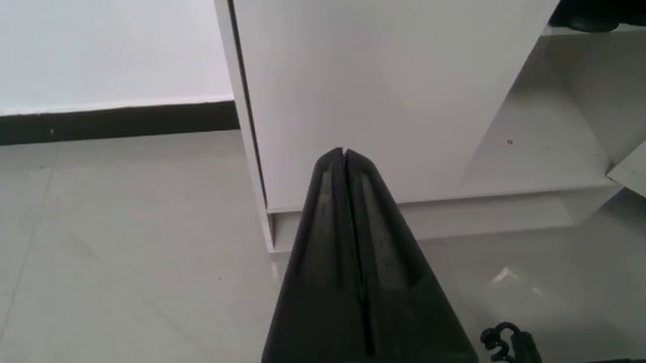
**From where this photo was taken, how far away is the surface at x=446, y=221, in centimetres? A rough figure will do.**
63 centimetres

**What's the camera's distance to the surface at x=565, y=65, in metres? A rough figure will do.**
0.60 metres

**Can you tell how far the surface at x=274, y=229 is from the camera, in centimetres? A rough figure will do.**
58 centimetres

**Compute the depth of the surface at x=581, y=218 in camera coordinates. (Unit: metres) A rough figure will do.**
0.62 metres

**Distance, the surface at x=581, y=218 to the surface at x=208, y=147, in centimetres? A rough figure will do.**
60 centimetres

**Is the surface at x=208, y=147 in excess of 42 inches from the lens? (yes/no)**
no

